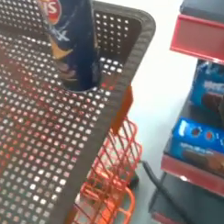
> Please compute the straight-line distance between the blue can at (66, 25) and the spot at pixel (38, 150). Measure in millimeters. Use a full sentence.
The blue can at (66, 25) and the spot at pixel (38, 150) are 178mm apart.
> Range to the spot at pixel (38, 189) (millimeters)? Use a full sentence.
The picture puts the spot at pixel (38, 189) at a depth of 379mm.
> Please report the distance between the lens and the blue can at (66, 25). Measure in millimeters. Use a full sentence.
The camera is separated from the blue can at (66, 25) by 314mm.
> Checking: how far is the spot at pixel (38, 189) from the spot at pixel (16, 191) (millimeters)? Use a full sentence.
From the spot at pixel (38, 189) to the spot at pixel (16, 191) it is 28mm.
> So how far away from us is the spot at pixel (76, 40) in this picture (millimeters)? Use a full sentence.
The range from the camera to the spot at pixel (76, 40) is 340mm.
